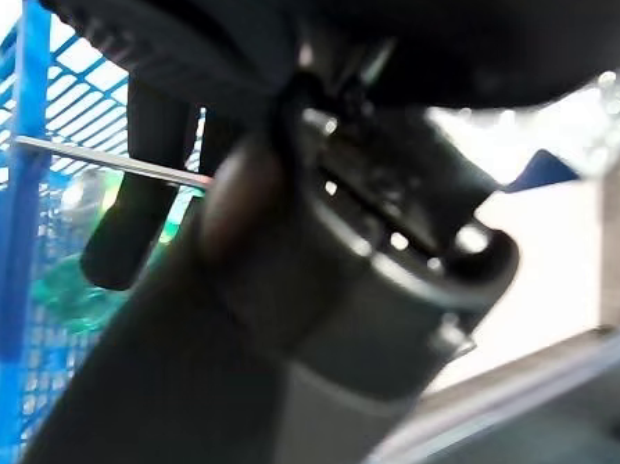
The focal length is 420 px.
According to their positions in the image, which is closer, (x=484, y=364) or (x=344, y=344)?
(x=344, y=344)

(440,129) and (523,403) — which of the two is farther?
(523,403)

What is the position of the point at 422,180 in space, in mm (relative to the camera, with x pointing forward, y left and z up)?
(56, -15, 7)

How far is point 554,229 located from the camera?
3.304 feet

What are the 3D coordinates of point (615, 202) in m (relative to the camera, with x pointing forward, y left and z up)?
(1.068, -0.779, 0.073)

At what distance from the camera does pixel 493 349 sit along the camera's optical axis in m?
0.919

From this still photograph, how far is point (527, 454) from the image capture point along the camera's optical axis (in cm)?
73.6

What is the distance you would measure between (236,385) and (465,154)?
43 mm

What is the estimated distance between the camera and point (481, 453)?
676 mm

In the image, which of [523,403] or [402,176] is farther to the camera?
[523,403]

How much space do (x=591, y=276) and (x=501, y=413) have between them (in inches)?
24.19

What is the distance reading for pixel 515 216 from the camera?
935mm

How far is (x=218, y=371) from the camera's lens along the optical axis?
0.174 ft

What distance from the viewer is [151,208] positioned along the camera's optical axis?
0.127 meters

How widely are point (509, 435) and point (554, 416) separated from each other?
0.131 meters

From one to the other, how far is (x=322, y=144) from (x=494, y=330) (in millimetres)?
986

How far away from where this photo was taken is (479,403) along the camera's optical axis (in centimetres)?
71.7

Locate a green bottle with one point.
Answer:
(65, 287)
